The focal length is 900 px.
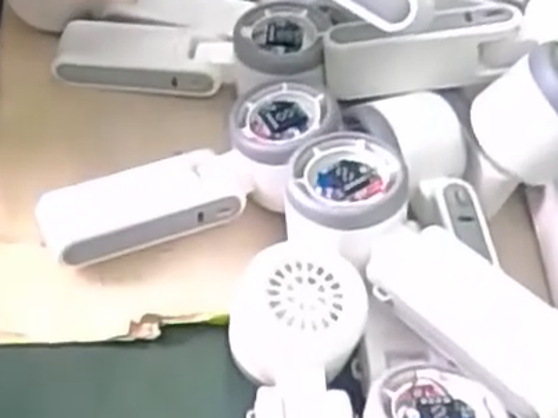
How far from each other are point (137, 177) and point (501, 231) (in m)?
0.209

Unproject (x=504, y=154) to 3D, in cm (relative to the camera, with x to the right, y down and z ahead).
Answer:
(11.3, -2.8, 47.3)

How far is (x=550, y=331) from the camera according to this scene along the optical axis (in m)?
0.390

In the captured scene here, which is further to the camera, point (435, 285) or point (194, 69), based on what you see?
point (194, 69)

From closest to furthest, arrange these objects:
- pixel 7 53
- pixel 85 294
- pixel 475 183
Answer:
pixel 85 294 → pixel 475 183 → pixel 7 53

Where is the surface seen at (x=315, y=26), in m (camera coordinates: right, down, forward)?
(0.021, -0.108, 0.536)

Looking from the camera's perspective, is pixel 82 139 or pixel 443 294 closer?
pixel 443 294

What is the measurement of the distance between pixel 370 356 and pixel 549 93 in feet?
0.504

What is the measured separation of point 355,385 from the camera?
436mm

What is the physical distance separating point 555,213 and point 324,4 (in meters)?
0.186

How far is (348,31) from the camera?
50.3 centimetres

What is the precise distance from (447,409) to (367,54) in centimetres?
20.5

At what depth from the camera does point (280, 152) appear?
46.1 cm

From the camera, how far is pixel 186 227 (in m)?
0.476

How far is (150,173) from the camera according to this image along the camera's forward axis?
481 mm

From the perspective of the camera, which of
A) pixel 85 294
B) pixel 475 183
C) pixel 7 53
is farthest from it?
pixel 7 53

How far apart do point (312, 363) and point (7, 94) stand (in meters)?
0.281

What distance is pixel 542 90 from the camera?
0.453m

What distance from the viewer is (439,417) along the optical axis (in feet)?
1.259

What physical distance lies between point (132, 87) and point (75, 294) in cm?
15.6

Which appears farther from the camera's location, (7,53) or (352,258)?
(7,53)

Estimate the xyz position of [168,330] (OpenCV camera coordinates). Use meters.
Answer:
(-0.055, 0.060, 0.447)

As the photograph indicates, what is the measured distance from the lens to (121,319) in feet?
1.457
